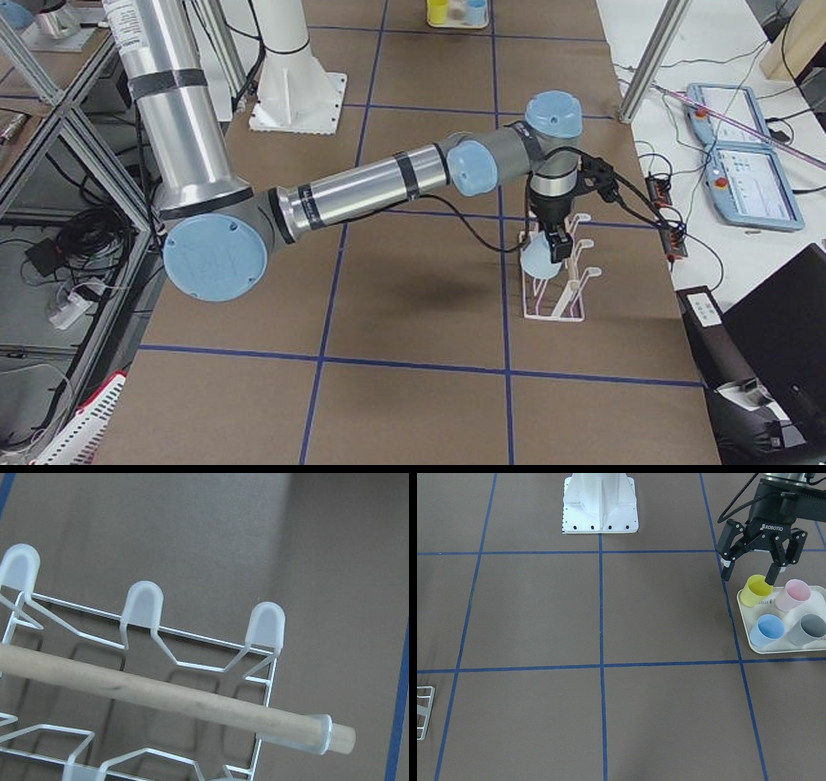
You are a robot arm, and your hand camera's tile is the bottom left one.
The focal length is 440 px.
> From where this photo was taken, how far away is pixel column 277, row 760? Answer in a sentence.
The distance from the camera to pixel column 277, row 760 comes out to 38 centimetres.
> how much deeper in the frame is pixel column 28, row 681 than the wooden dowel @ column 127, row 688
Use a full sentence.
How much farther pixel column 28, row 681 is than the wooden dowel @ column 127, row 688 from the camera: 16 centimetres.
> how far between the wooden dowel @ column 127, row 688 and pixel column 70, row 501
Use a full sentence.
The direct distance between the wooden dowel @ column 127, row 688 and pixel column 70, row 501 works out to 26 centimetres.
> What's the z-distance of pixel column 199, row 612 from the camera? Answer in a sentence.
The distance from the camera to pixel column 199, row 612 comes out to 40 centimetres.
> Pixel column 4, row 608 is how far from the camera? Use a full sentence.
Looking through the camera, pixel column 4, row 608 is about 39 centimetres away.
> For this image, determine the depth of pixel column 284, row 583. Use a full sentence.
The distance from the camera to pixel column 284, row 583 is 41 centimetres.
